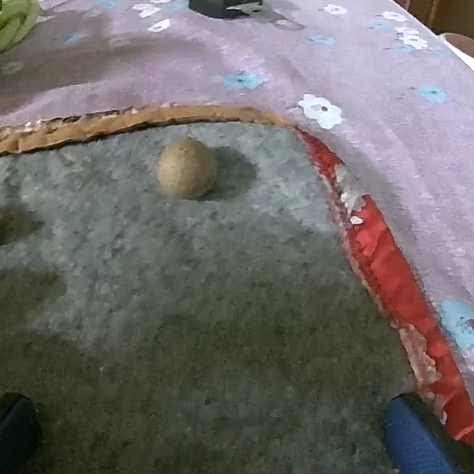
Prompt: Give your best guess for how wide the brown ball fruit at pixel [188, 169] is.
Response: Around 0.022 m.

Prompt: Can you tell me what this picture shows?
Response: A small round brown object sits on a worn grey mat with tan and red edging, laid over a purple floral cloth, with two dark blue gripper tips at the bottom edge.

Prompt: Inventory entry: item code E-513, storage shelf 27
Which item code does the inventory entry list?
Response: E-513

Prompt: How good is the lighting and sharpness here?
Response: The light is rather dim and uneven, and the image looks a little soft and grainy.

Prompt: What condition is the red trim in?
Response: Worn and torn

